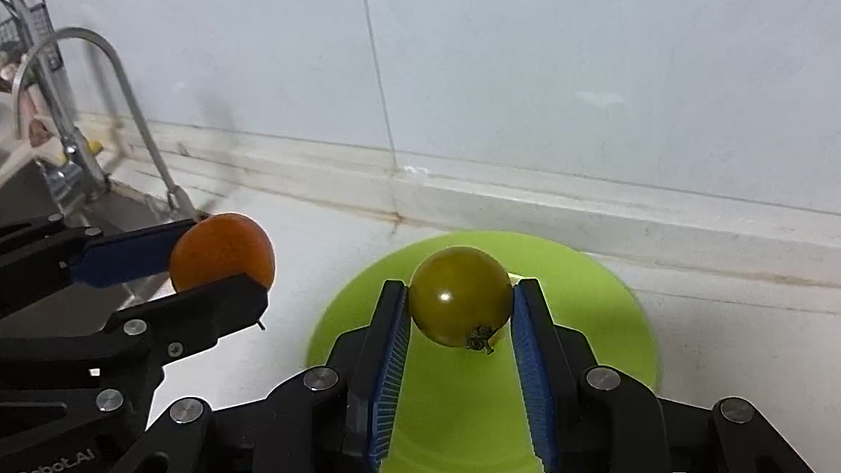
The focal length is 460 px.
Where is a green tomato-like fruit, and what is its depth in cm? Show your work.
Location: (459, 294)
Edge pixels: (455, 346), (466, 247)
Size in the image = sqrt((466 - 455)^2 + (346 - 247)^2) = 100 px
True size ≈ 2.6 cm
Distance = focal length * true size / size in the image = 460 * 2.6 / 100 = 12.0 cm
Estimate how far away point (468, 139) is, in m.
0.35
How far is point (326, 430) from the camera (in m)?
0.06
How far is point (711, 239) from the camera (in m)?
0.30
